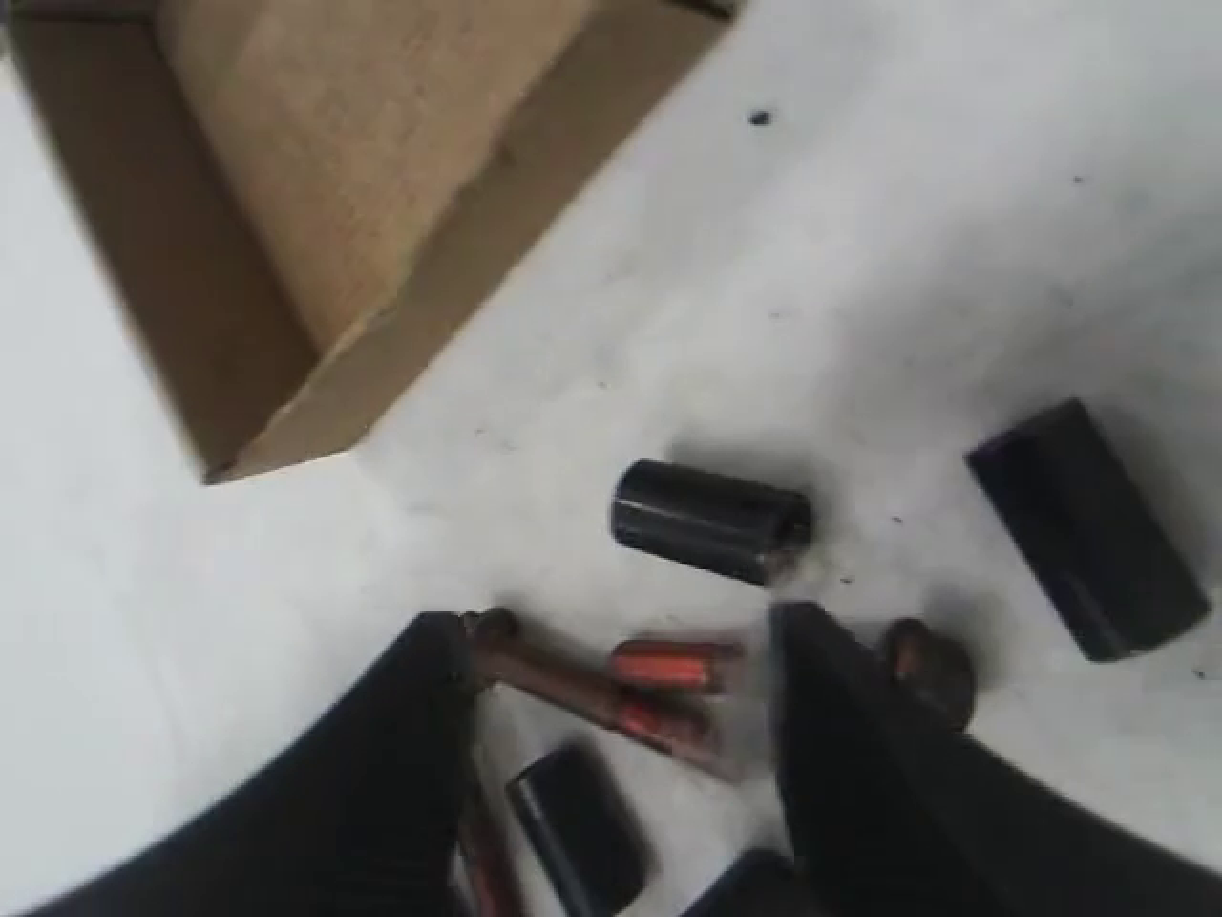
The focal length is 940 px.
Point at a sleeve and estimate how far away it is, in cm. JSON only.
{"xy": [711, 522], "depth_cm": 16.6}
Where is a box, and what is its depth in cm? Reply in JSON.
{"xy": [346, 191], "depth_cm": 23.4}
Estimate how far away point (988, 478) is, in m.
0.139
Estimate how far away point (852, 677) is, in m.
0.096
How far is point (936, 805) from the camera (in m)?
0.075
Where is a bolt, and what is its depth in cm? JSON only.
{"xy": [608, 690], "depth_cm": 20.0}
